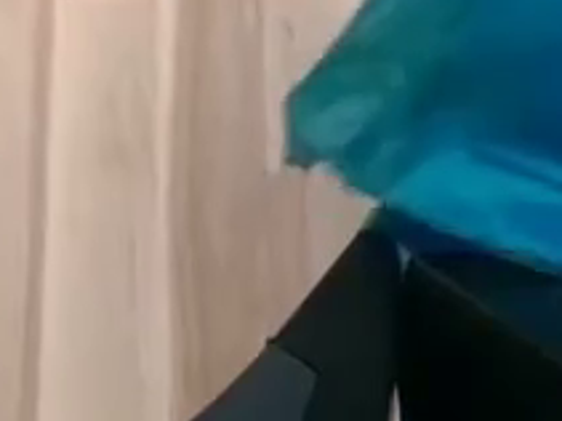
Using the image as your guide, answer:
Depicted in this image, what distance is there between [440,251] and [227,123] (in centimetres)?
26.3

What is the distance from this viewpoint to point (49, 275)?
0.343 meters

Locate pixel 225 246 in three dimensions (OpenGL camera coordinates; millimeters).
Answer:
(-22, -13, -346)

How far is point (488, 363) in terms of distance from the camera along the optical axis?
72 mm

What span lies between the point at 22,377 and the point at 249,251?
0.320 ft

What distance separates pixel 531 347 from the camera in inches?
2.74

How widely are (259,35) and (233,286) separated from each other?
106 mm

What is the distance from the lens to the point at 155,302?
342 mm

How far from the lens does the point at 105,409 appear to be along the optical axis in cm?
33.5

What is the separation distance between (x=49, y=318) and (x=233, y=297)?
71 mm

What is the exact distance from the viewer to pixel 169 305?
0.342m

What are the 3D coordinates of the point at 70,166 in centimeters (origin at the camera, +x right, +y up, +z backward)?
(-8.5, 1.8, -35.2)

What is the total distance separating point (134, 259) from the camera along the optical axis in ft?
1.131

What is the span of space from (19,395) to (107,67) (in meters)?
0.133

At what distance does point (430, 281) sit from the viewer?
9.0 centimetres

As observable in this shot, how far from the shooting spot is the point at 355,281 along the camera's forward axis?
0.296ft

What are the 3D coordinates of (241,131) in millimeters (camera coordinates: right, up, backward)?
(-16, 33, -354)

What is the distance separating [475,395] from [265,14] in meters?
0.314
